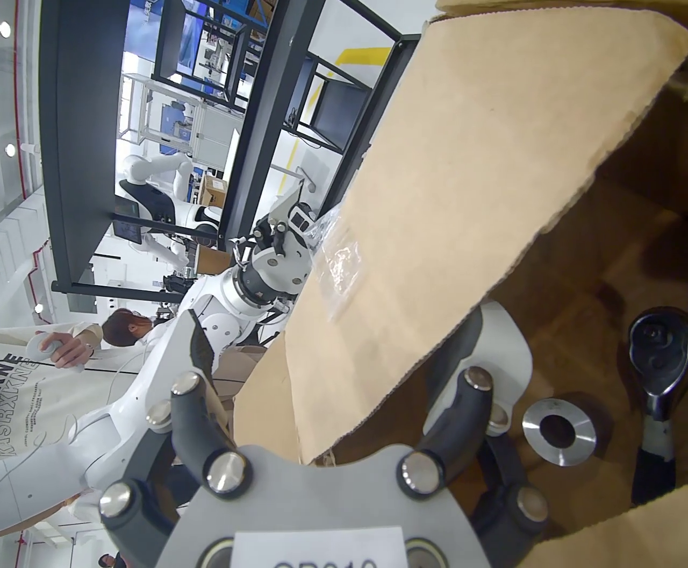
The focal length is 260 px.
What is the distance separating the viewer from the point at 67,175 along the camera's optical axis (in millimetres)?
416

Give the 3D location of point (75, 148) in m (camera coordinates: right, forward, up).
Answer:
(-0.466, 0.424, 0.240)

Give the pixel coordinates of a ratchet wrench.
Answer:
(656, 349)

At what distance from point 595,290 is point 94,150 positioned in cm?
81.9

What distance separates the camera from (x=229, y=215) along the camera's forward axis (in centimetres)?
76.2

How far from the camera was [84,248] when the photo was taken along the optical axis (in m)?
0.537

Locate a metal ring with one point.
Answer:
(558, 433)

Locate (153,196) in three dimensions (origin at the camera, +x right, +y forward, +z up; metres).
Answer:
(-0.882, 1.212, 0.416)

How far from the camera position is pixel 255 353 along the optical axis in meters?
0.812

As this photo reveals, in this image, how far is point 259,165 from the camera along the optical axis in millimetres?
465

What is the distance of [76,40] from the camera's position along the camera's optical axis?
1.095ft

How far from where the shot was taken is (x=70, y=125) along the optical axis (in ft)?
1.271

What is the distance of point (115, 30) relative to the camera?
1.479 ft
